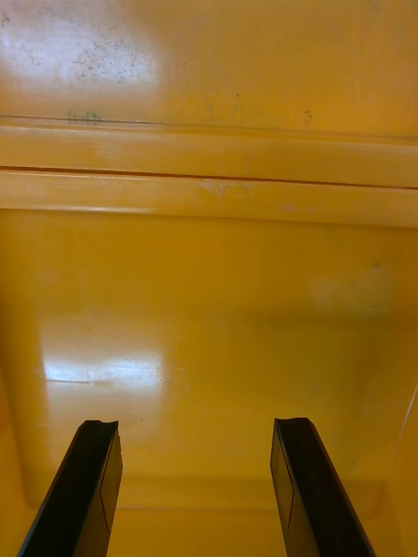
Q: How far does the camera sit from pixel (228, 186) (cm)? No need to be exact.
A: Around 13 cm.
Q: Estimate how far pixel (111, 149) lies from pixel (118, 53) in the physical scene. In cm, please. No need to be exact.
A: They're about 8 cm apart.
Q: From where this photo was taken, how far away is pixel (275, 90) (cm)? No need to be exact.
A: That's 18 cm.
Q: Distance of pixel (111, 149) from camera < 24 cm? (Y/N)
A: Y
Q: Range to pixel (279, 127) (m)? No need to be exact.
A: That's 0.18 m.
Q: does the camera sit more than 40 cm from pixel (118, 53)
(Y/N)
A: N
